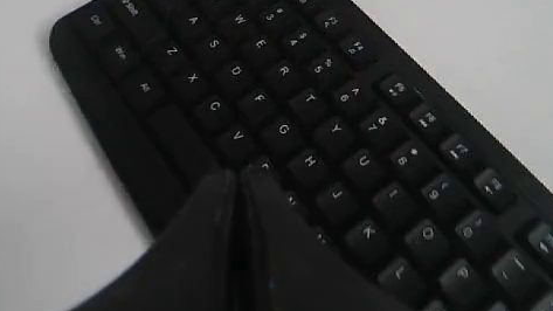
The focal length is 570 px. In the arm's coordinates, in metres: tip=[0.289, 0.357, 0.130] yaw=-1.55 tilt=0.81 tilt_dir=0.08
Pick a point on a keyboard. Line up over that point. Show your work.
Keyboard: at (228, 57)
Spot straight below the gripper: (242, 302)
Error right in the image ≈ -0.007 m
Error up in the image ≈ 0.112 m
Image right, in the arm's axes = (cos(yaw), sin(yaw)) = (cos(-1.55), sin(-1.55)) = (0.021, -1.000)
Image up, in the arm's axes = (-sin(yaw), cos(yaw)) = (1.000, 0.021)
Move = error right × image right + error up × image up = -0.007 × (0.021, -1.000) + 0.112 × (1.000, 0.021) = (0.112, 0.009) m
Target = tip + move = (0.289, 0.357) + (0.112, 0.009) = (0.401, 0.366) m
Length of the move = √(0.112² + 0.009²) = 0.112 m
Lined up before the move (within 0.02 m)? 0.112 ≥ 0.02, so no
